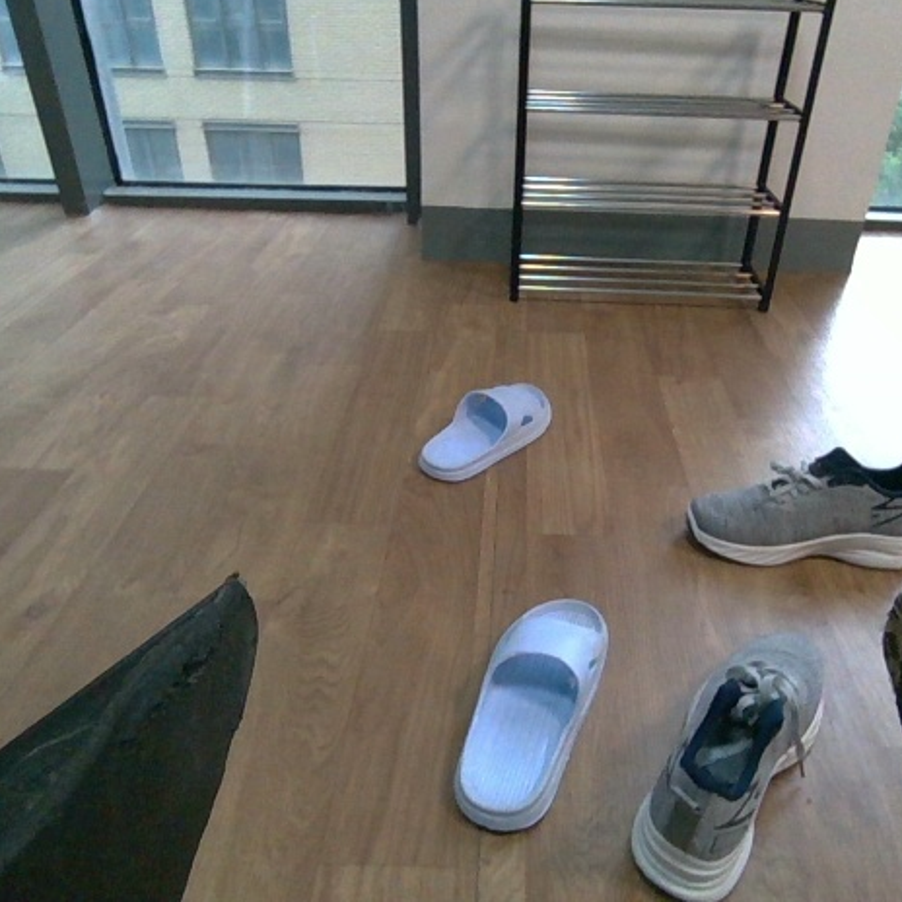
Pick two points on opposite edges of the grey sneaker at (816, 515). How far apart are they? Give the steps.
Physical size ≈ 10.8 cm
Edges: (815, 554), (818, 457)
Size in pixels = √((818 - 815)² + (554 - 457)²) = 97 px
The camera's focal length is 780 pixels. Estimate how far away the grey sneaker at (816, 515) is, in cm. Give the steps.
Depth = focal length × physical size / size in pixels = 780 × 10.8 / 97 = 86.8 cm
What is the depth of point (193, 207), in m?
2.01
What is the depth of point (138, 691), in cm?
7.6
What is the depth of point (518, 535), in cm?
89.8
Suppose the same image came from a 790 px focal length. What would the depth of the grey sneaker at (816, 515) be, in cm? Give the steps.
Depth = focal length × physical size / size in pixels = 790 × 10.8 / 97 = 88.0 cm
